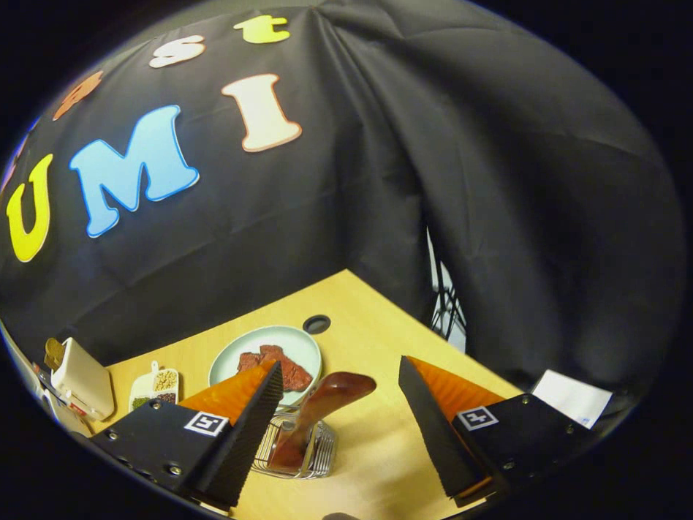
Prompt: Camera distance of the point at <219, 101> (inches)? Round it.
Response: Around 17 inches

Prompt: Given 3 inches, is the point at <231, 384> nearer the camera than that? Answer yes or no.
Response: No

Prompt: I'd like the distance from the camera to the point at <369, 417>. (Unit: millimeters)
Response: Around 233 millimeters

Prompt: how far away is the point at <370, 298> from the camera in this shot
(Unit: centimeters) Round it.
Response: Around 47 centimeters

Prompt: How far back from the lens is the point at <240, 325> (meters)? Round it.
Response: Around 0.46 meters

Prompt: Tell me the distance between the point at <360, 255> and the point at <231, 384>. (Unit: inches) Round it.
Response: Around 24 inches

